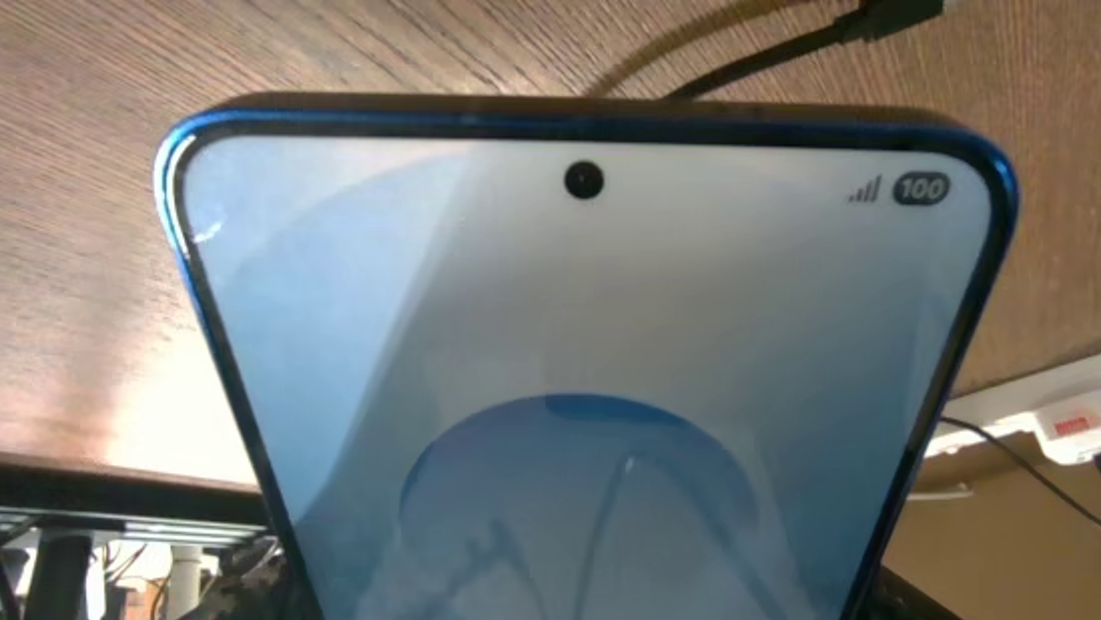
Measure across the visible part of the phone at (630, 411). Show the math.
True size ≈ 7.7 cm
Opposite edges: (233, 405), (935, 416)
Apparent size = √((935 - 233)² + (416 - 405)²) = 702 px
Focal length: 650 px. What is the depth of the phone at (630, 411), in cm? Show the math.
Depth = focal length · true size / apparent size = 650 · 7.7 / 702 = 7.1 cm
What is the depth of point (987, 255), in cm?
6.1
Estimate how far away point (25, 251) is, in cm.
19.5
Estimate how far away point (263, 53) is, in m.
0.149
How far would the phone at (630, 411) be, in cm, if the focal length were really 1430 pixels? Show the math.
Depth = focal length · true size / apparent size = 1430 · 7.7 / 702 = 15.7 cm
